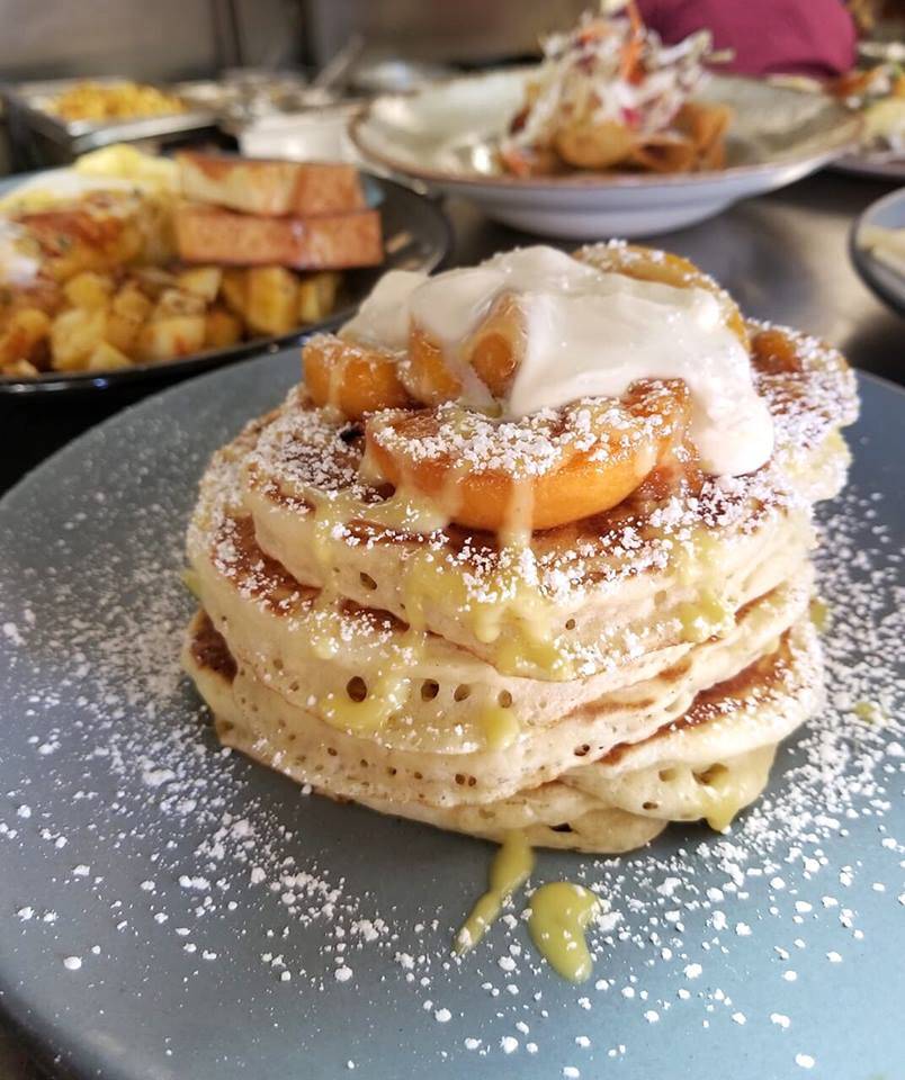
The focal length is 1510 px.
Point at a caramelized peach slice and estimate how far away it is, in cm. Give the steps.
Location: (531, 457)
Opposite edges: (381, 470), (682, 439)
Span in the image = √((682 − 381)² + (470 − 439)²) = 303 px
True span ≈ 6.4 cm
Depth = focal length × true span / span in the image = 1510 × 6.4 / 303 = 31.9 cm
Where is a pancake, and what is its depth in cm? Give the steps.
Location: (521, 608)
Opposite edges: (188, 635), (809, 558)
Span in the image = √((809 − 188)² + (635 − 558)²) = 626 px
True span ≈ 13.6 cm
Depth = focal length × true span / span in the image = 1510 × 13.6 / 626 = 32.8 cm
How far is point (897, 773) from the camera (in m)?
0.333
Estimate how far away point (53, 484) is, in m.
0.399
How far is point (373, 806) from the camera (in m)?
0.331
